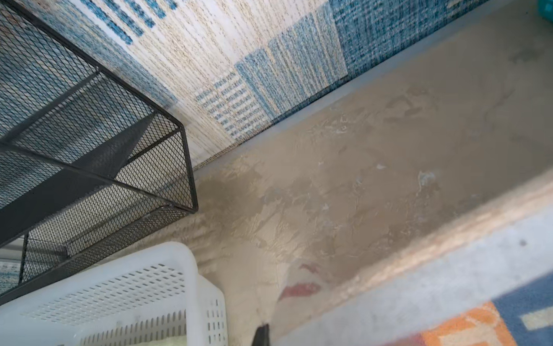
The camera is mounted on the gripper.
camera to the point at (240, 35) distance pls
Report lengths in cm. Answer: 29.1 centimetres or so.
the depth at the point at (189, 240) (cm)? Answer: That's 37.7 centimetres.
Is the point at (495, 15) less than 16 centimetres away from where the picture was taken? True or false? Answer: false
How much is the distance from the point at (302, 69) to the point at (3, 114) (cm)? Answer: Around 35.8 centimetres.
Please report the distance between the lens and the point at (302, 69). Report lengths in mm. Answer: About 350 millimetres from the camera.
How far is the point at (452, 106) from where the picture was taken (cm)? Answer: I'd say 29.1 centimetres.
